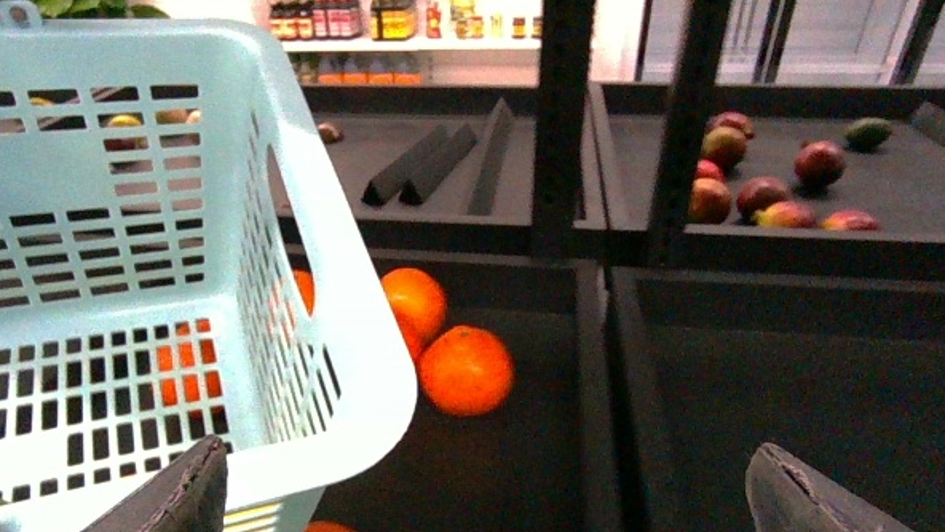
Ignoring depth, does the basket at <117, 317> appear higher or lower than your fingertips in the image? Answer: higher
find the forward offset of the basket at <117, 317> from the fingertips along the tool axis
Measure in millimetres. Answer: 299 millimetres
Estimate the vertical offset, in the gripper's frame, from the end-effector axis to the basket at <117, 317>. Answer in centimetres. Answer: down: 14.5 centimetres
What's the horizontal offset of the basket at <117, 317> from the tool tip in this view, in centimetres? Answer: left: 22.6 centimetres
